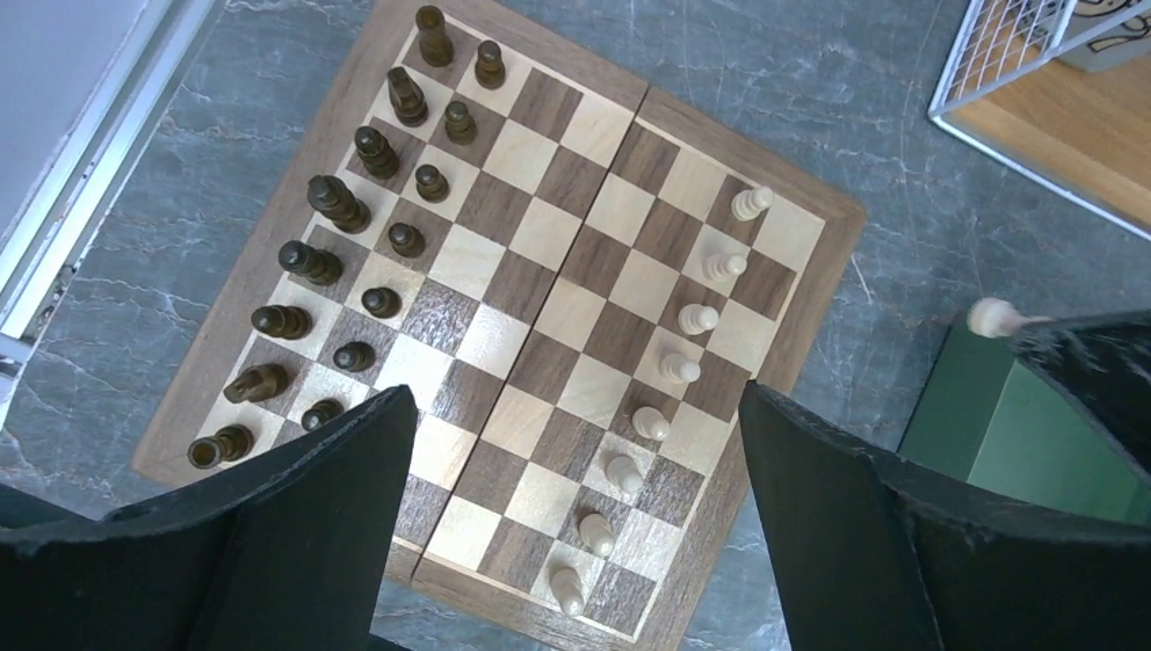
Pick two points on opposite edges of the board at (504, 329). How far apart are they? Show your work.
Real size ≈ 28.6 cm
Endpoints: (393, 578), (621, 70)
Size in the image = √((621 − 393)² + (578 − 70)²) = 557 px
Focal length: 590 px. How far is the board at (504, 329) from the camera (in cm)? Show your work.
Depth = focal length × real size ÷ size in the image = 590 × 28.6 ÷ 557 = 30.3 cm
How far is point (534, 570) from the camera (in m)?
0.30
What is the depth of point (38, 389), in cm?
29.0
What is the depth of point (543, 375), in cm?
30.2
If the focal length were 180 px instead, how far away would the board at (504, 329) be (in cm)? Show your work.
Depth = focal length × real size ÷ size in the image = 180 × 28.6 ÷ 557 = 9.2 cm
